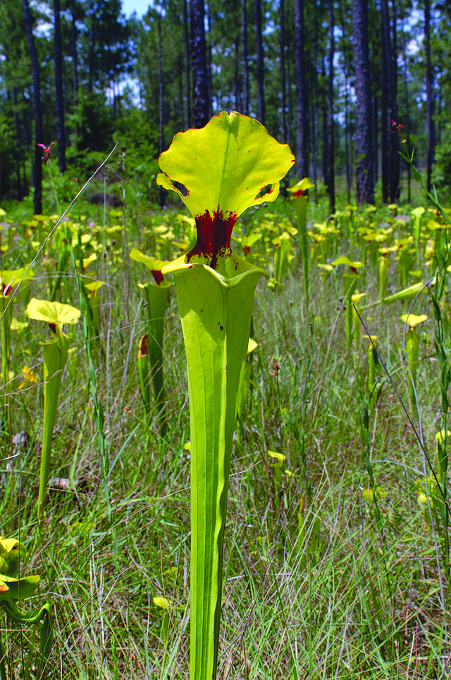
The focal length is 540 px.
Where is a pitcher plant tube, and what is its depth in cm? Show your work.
Pixel: (51, 375)
Edge pixels: (38, 517), (55, 301)
Apparent size = sqrt((55 - 38)^2 + (517 - 301)^2) = 217 px
True size ≈ 37.0 cm
Distance from the camera = focal length * true size / apparent size = 540 * 37.0 / 217 = 92.1 cm
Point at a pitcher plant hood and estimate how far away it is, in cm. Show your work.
Pixel: (223, 179)
Edge pixels: (168, 272), (248, 117)
Apparent size = sqrt((248 - 168)^2 + (272 - 117)^2) = 174 px
True size ≈ 17.0 cm
Distance from the camera = focal length * true size / apparent size = 540 * 17.0 / 174 = 52.8 cm
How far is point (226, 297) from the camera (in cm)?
51.3
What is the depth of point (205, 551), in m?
0.53
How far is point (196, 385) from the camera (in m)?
0.53
